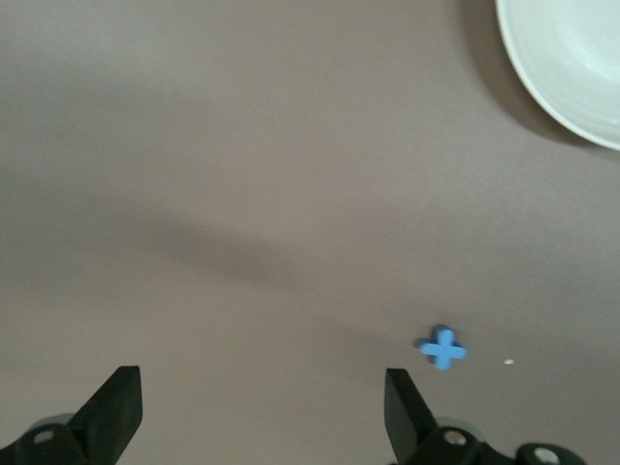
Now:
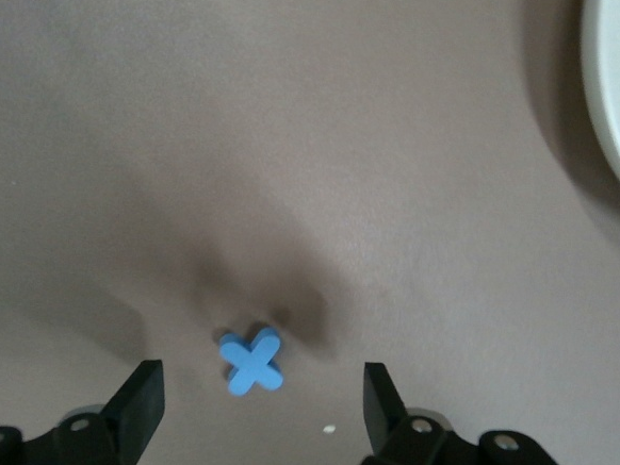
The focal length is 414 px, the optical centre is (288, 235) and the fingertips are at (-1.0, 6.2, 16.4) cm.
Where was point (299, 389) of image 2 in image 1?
[478, 348]
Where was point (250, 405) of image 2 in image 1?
[454, 371]
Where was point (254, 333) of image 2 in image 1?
[434, 333]
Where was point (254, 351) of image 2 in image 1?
[440, 342]
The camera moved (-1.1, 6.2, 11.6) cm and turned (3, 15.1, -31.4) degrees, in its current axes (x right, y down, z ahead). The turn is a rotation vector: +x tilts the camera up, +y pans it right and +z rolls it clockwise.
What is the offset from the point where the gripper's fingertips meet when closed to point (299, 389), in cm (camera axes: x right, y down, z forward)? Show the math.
Match in image 1: (478, 348)
Lens distortion: small
With the camera's turn undone = (478, 348) rotated by (-3, -15.1, 31.4) degrees = (279, 415)
Disparity in y = 415 - 389 = 26 px
Pixels from centre = 415 - 235 = 180 px
Depth = (focal length * move down - pixels from centre * move ahead) / disparity = (414 * 6.2 - 180 * 11.6) / 26 = (2566.8 - 2088) / 26 = 478.8 / 26 = 18.4 cm
Right of the camera = (x - centre x) * depth / focal length = (299 - 288) * 18.4 / 414 = 0.5 cm
Down from the camera = (y - centre y) * depth / focal length = (389 - 235) * 18.4 / 414 = 6.8 cm
From the fingertips = (right, down, depth) - fingertips = (0.5, 6.8, 18.4) - (-1.0, 6.2, 16.4) = (1.5, 0.6, 2.0) cm
Would closing now pinch that exact spot? no
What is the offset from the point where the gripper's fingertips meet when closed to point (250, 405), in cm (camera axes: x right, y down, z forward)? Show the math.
Match in image 1: (454, 371)
Lens distortion: small
With the camera's turn undone = (454, 371) rotated by (-3, -15.1, 31.4) degrees = (248, 425)
Disparity in y = 425 - 405 = 20 px
Pixels from centre = 425 - 235 = 190 px
Depth = (focal length * move down - pixels from centre * move ahead) / disparity = (414 * 6.2 - 190 * 11.6) / 20 = (2566.8 - 2204) / 20 = 362.8 / 20 = 18.1 cm
Right of the camera = (x - centre x) * depth / focal length = (250 - 288) * 18.1 / 414 = -1.7 cm
Down from the camera = (y - centre y) * depth / focal length = (405 - 235) * 18.1 / 414 = 7.4 cm
From the fingertips = (right, down, depth) - fingertips = (-1.7, 7.4, 18.1) - (-1.0, 6.2, 16.4) = (-0.7, 1.2, 1.7) cm
Would closing now pinch that exact spot? no
